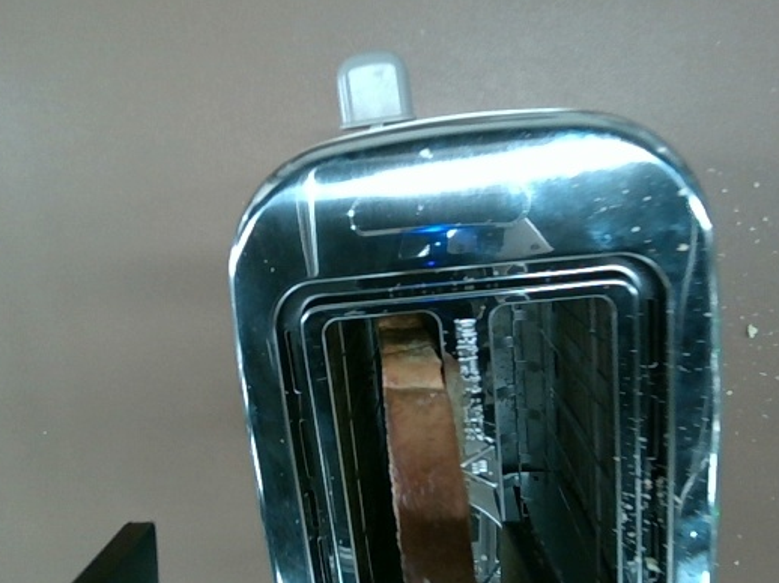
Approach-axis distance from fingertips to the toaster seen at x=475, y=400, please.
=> 2.1 cm.
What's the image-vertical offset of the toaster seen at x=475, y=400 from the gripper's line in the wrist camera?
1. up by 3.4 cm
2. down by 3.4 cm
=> 1
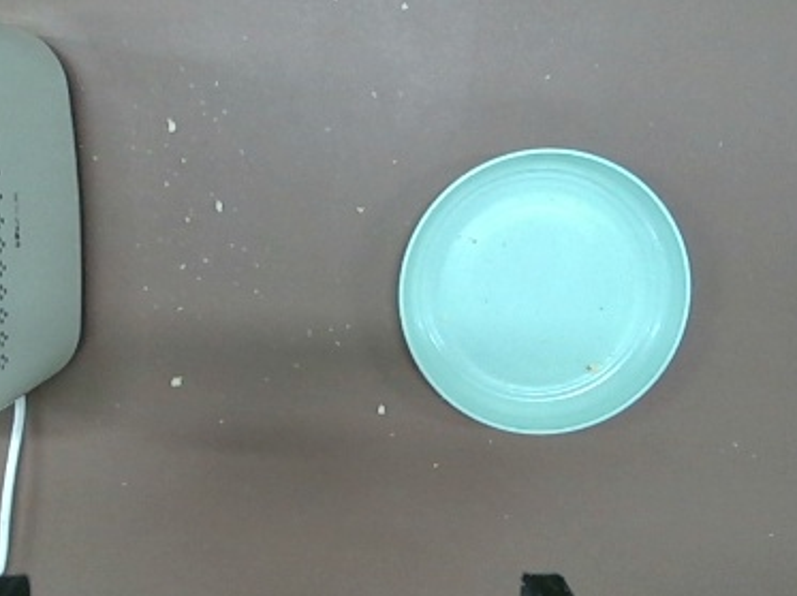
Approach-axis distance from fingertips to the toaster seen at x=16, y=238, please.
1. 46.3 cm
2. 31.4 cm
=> 2
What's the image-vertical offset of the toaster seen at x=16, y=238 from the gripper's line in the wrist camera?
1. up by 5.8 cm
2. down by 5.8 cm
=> 1
